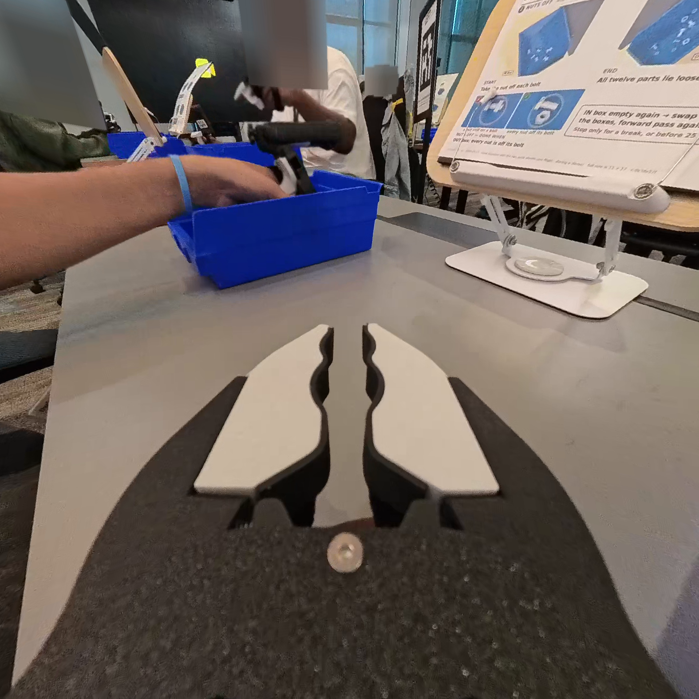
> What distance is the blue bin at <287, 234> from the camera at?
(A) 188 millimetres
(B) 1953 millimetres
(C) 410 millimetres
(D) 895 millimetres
(C) 410 millimetres
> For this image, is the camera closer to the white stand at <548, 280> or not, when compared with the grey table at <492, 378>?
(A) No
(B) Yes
(A) No
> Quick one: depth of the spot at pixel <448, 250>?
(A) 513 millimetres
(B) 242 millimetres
(A) 513 millimetres
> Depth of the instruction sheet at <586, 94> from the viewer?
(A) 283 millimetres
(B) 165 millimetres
(A) 283 millimetres
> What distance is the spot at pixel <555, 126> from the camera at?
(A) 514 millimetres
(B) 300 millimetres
(B) 300 millimetres
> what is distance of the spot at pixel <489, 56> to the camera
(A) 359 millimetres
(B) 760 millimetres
(A) 359 millimetres
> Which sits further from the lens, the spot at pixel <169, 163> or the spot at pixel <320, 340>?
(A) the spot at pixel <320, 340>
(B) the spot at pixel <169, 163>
(B) the spot at pixel <169, 163>
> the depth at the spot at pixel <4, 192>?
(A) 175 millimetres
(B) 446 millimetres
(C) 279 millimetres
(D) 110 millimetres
(C) 279 millimetres
